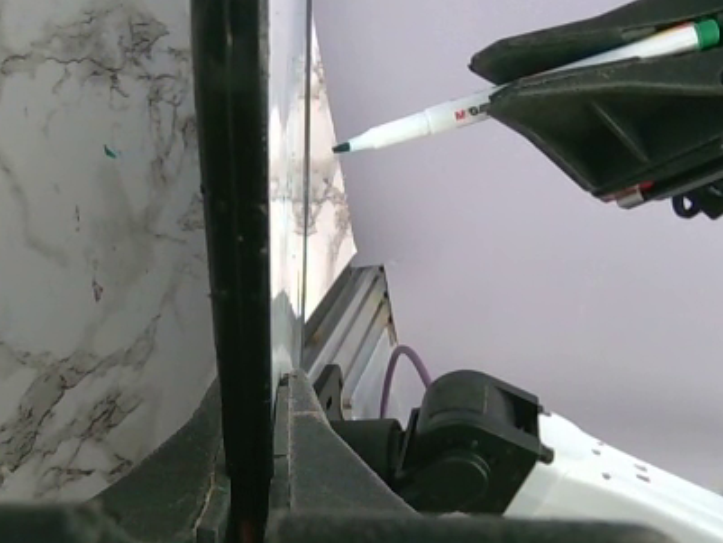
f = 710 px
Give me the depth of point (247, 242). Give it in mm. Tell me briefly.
76 mm, roughly.
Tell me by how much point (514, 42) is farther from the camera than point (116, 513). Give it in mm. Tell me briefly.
Approximately 173 mm.
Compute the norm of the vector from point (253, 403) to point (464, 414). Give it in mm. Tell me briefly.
Close to 321 mm.
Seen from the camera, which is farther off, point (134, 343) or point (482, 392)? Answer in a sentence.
Point (482, 392) sits farther back.
